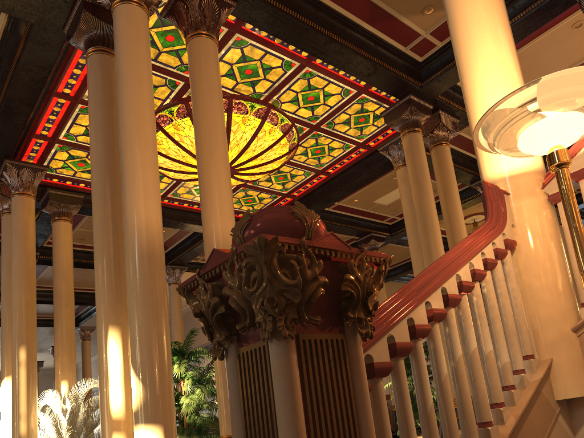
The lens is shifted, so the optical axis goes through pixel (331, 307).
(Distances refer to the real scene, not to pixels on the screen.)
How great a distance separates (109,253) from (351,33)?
455cm

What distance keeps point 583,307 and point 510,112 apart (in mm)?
1201

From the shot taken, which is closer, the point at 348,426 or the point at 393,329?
the point at 348,426

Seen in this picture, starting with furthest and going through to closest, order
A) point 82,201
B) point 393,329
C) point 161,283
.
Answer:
point 82,201, point 161,283, point 393,329

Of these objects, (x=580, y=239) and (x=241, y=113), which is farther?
(x=241, y=113)

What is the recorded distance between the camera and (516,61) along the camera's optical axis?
2.90 m

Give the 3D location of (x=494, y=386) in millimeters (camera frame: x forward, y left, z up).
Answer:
(2196, -727, -353)

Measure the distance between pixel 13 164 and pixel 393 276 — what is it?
1404 cm

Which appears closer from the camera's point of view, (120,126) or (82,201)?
(120,126)

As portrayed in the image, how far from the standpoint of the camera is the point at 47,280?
49.9 ft

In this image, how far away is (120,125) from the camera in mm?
4811

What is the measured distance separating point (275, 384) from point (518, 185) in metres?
2.04

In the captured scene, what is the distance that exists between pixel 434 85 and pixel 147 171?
5300 millimetres

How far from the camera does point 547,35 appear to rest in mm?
7742

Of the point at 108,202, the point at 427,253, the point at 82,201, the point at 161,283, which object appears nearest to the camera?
the point at 161,283

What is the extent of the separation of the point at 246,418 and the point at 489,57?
8.41 feet

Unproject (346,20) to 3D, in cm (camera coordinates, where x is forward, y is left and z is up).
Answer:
(680, -16, 393)

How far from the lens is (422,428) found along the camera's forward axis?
1.84m

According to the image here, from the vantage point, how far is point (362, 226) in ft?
46.5

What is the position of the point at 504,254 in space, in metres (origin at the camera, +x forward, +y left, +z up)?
(2.51, -0.88, 0.27)

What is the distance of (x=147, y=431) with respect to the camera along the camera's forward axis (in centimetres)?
416

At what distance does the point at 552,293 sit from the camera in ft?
8.43

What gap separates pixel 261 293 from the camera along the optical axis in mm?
1250
